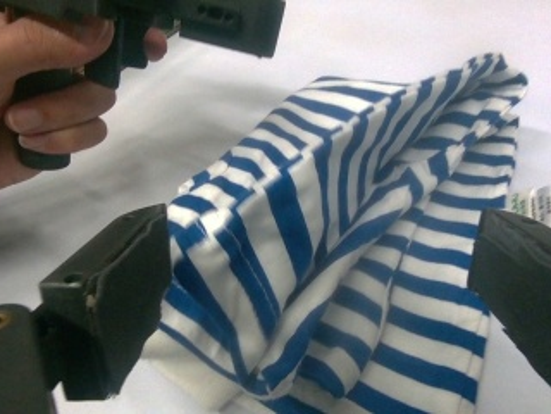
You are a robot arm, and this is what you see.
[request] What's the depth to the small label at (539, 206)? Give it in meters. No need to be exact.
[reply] It's about 0.19 m away.
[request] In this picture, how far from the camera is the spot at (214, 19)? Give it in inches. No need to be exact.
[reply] Maybe 6 in.
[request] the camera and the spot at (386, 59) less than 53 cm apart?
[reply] Yes
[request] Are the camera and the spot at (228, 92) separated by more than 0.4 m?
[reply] No
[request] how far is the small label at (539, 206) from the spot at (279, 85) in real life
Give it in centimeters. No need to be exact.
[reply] The distance is about 21 cm.
